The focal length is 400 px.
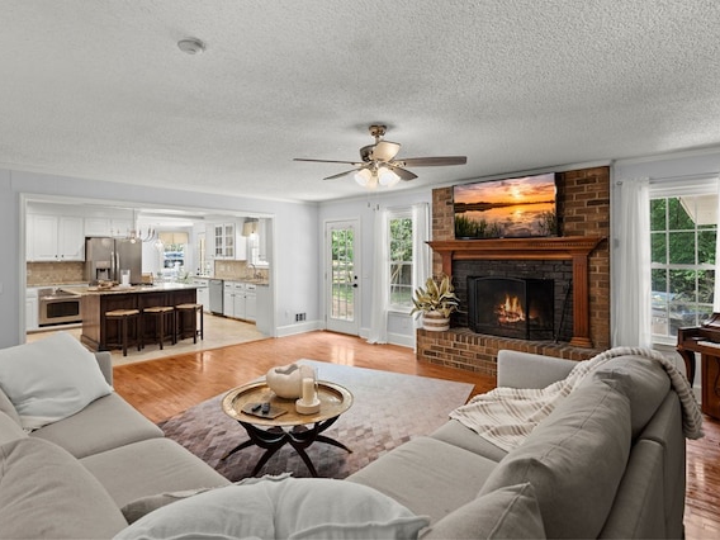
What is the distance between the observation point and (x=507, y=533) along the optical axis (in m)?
0.74

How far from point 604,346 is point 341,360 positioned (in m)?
3.10

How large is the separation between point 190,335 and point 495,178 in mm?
5241

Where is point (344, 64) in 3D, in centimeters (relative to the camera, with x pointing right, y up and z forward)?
(-8, 109, 213)

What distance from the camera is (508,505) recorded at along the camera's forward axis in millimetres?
796

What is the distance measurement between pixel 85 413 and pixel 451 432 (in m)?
2.03

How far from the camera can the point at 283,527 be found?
77 centimetres

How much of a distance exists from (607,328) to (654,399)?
3.15 m

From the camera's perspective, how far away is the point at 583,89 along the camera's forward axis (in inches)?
97.8

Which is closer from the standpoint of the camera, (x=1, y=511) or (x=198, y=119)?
(x=1, y=511)

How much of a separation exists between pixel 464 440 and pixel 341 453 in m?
1.14

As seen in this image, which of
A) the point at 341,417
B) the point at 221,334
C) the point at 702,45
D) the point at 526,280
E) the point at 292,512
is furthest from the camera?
the point at 221,334

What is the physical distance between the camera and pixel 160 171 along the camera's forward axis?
15.3 ft

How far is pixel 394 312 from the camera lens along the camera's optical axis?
6359mm

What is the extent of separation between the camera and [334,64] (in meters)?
2.13

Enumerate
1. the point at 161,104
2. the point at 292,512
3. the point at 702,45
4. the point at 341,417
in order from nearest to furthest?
the point at 292,512 → the point at 702,45 → the point at 161,104 → the point at 341,417

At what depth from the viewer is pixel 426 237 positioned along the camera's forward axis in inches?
232

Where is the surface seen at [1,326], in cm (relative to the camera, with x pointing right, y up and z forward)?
(-388, -61, 433)

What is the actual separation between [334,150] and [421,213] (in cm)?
248

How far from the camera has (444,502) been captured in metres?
1.52

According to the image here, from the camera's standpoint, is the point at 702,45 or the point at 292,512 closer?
the point at 292,512

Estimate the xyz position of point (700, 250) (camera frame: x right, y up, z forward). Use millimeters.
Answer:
(3376, 195, 4006)

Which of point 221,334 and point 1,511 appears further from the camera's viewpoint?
point 221,334
